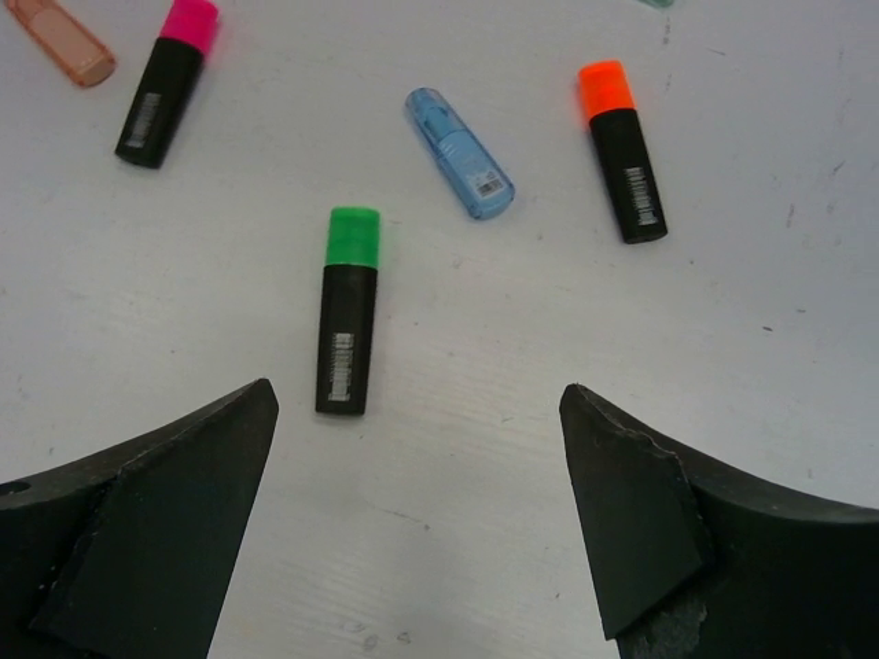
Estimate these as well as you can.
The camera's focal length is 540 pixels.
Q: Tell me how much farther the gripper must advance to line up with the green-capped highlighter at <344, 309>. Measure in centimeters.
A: 9.4
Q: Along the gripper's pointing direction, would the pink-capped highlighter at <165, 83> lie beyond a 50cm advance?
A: nope
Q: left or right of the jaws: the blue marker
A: right
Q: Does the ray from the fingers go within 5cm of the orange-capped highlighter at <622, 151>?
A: nope
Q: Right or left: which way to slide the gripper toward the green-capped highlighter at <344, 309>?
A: left
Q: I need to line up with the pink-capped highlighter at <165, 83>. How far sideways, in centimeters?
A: left 14.6
